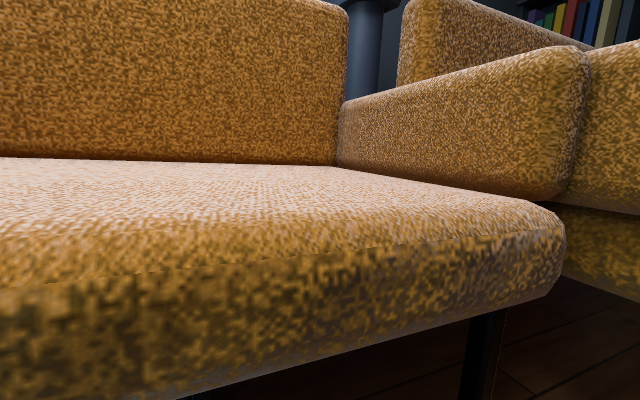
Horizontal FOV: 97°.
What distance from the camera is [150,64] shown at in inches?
25.84

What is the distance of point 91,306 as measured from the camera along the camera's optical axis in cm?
15.4

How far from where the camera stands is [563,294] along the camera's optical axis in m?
1.070

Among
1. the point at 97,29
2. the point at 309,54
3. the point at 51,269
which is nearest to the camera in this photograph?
the point at 51,269

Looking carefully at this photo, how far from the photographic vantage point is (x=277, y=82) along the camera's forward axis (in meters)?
0.780

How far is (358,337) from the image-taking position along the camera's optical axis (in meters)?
0.238

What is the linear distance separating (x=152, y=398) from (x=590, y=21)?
8.984ft

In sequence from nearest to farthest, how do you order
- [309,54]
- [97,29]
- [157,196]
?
[157,196] → [97,29] → [309,54]

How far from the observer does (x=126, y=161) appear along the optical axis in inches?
26.09

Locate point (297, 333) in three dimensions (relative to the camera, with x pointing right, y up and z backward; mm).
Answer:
(-17, -99, -208)

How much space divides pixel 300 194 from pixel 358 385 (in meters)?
0.503

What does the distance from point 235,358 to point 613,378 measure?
3.067 ft

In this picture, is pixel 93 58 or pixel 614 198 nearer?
pixel 614 198

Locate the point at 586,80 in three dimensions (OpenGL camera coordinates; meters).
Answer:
(0.340, 0.153, -0.360)

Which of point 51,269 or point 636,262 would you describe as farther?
point 636,262

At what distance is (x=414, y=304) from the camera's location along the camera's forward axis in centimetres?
25.3

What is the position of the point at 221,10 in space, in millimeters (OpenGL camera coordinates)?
(-243, 467, -694)

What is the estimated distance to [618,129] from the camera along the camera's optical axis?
1.136 feet

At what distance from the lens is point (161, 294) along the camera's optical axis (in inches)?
6.61

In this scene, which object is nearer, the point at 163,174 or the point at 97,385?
the point at 97,385

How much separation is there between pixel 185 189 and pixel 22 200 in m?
0.125

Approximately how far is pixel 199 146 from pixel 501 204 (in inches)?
26.53

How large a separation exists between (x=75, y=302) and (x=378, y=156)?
631 mm
